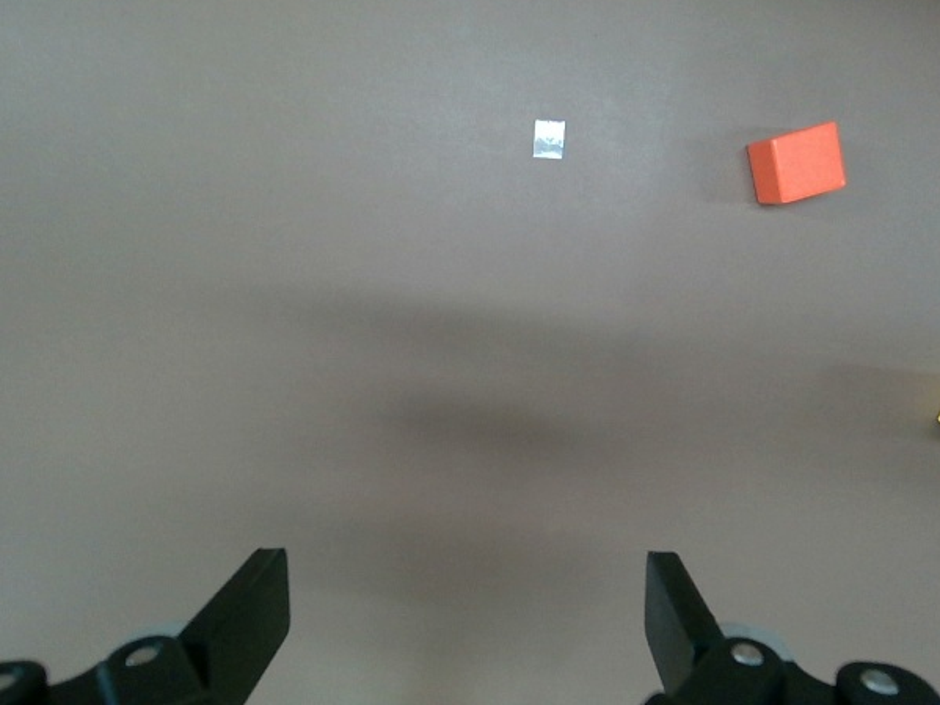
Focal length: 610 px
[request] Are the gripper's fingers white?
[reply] No, the gripper's fingers are black.
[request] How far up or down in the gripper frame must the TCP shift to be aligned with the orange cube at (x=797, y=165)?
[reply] Approximately 0.163 m up.
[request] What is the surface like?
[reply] Plain, smooth and grey.
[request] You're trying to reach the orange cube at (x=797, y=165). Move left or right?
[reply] Right, as far as I can tell.
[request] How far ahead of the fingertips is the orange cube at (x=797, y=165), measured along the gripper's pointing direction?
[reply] Approximately 0.303 m.
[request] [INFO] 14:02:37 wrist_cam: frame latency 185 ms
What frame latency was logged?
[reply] The logged frame latency was 185 ms.
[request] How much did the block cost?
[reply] Can't tell from the photo.
